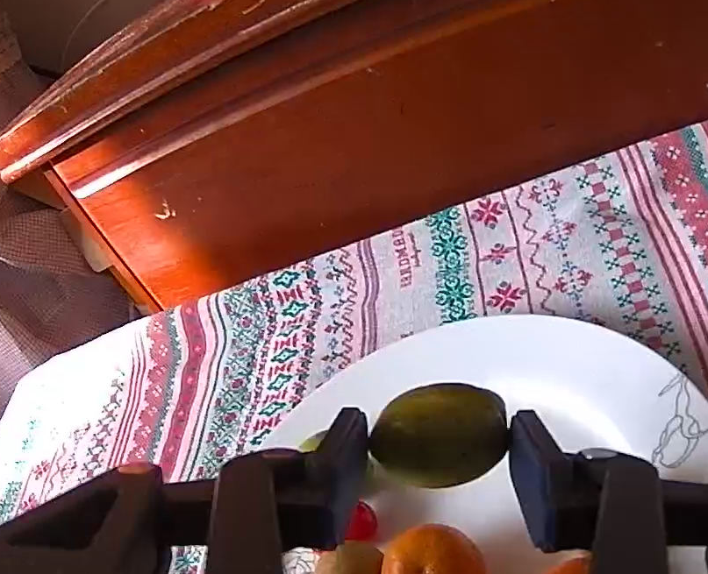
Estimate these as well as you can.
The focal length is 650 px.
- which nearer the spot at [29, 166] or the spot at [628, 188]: the spot at [628, 188]
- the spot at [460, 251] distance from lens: 33.3 centimeters
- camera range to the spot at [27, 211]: 58.3 centimeters
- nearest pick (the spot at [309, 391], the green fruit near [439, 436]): the green fruit near [439, 436]
